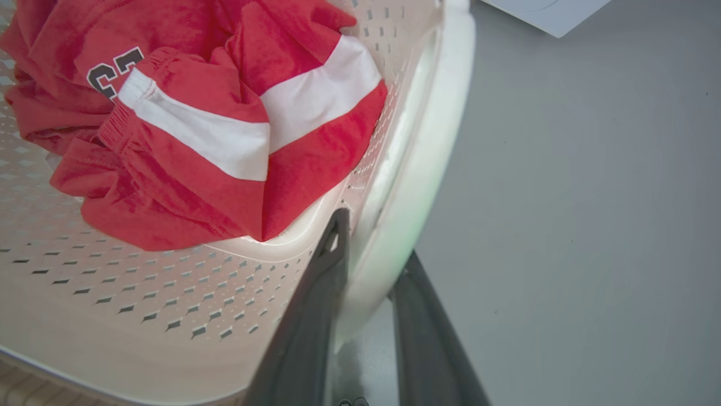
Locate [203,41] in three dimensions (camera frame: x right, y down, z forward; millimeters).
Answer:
(-123, -126, 216)

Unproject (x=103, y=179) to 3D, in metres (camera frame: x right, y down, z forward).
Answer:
(-0.193, -0.016, 0.204)

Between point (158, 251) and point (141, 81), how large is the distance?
128mm

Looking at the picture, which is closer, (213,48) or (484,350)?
(213,48)

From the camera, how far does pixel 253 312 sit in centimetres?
19.0

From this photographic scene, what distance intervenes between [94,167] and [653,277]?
0.779 metres

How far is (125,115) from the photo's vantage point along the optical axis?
0.185 m

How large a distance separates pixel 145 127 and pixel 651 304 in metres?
0.741

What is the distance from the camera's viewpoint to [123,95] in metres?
0.180

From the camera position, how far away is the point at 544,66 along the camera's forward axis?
1.555 feet

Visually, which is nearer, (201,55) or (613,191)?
(201,55)

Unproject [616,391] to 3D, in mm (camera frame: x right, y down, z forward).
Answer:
(424, 314, 420)

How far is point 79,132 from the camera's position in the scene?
206 mm

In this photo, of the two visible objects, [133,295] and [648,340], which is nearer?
[133,295]

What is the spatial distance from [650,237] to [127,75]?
752 millimetres

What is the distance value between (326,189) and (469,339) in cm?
34.8

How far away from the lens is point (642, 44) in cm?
48.9

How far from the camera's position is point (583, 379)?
1.395 ft

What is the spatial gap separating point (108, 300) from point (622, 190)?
703 mm

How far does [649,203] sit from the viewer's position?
473 millimetres

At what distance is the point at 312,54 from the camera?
0.731 ft
